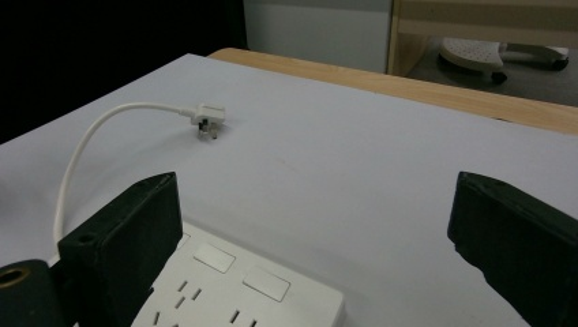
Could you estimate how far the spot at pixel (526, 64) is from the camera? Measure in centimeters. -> roughly 157.5 centimeters
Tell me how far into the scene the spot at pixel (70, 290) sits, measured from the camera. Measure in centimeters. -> roughly 5.7 centimeters
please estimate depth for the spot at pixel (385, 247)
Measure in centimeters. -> roughly 22.7 centimeters
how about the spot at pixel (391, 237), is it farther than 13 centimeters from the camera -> yes
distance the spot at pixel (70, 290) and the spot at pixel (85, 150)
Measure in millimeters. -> roughly 396 millimeters
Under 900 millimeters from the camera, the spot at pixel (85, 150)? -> yes
